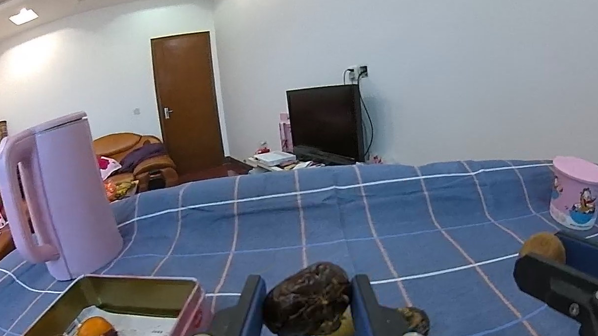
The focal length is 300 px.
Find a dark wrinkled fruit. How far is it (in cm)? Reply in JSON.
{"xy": [308, 303], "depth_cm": 10.2}
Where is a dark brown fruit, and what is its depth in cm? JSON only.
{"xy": [545, 245], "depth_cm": 10.9}
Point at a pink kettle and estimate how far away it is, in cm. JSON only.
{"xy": [77, 236], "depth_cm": 31.9}
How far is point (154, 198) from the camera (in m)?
0.445
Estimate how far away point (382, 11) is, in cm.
133.1
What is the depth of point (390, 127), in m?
1.583
